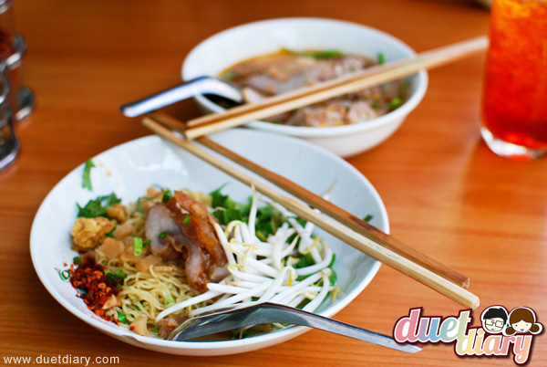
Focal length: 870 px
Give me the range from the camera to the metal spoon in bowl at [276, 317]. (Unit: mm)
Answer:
402 millimetres
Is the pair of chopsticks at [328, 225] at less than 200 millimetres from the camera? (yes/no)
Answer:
No
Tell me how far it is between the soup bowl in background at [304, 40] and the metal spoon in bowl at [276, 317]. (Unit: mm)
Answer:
350 millimetres
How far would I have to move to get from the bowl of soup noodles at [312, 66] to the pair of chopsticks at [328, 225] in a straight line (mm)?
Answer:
225 millimetres
